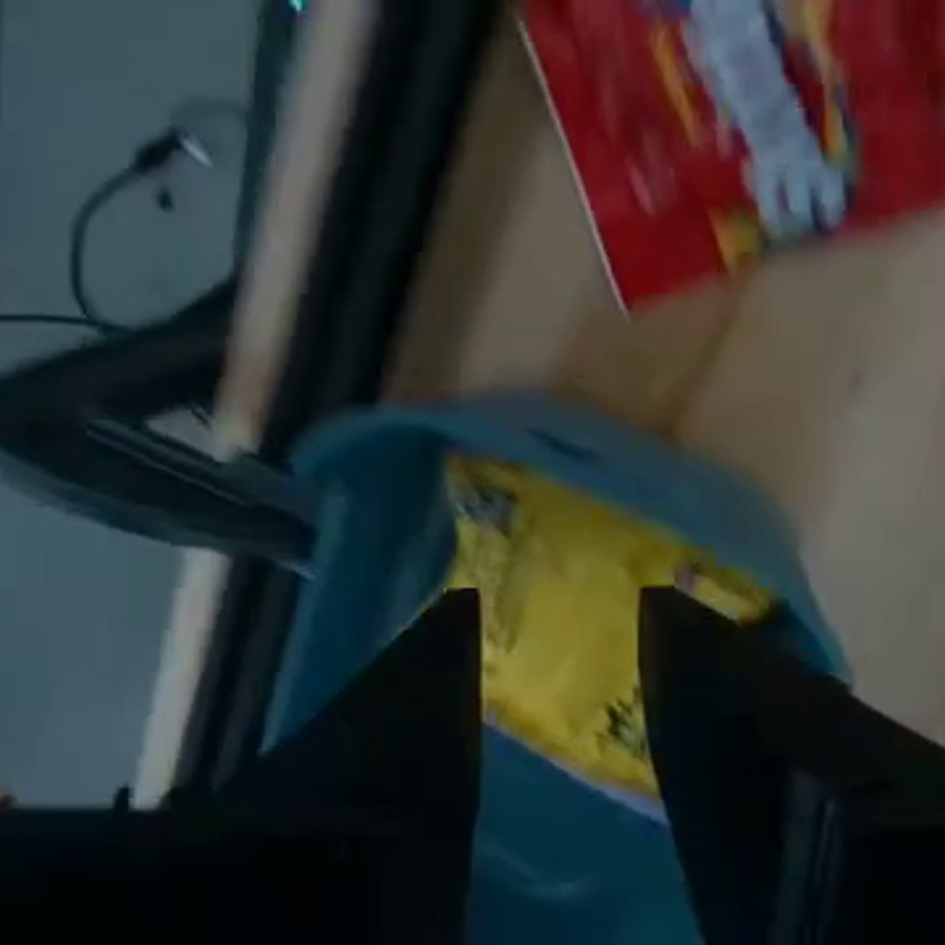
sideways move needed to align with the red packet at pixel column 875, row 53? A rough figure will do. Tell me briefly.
2 inches to the right, approximately.
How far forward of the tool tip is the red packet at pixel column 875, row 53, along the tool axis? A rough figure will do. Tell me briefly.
About 2 inches.
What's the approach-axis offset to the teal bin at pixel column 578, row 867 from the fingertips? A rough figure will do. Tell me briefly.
3 inches from the fingertips.
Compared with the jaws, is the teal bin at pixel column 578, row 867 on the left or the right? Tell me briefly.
Looks like right.
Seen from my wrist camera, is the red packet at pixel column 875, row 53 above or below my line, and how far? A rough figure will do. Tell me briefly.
3 inches up.
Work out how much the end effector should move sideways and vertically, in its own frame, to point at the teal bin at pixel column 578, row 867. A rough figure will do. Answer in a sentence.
You'd move 1 inch to the right and 5 inches down.
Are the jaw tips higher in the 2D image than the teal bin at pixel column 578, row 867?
Yes.
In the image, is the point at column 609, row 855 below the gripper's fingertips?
Yes.
